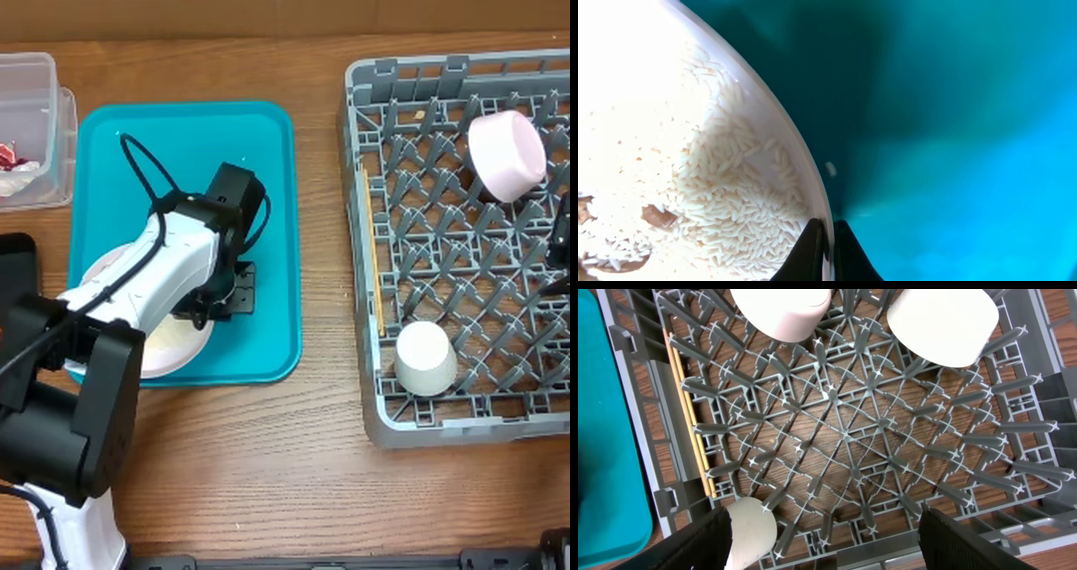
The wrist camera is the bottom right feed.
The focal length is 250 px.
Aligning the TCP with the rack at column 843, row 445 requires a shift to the right.
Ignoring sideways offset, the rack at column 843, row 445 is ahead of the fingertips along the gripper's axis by 24 centimetres.
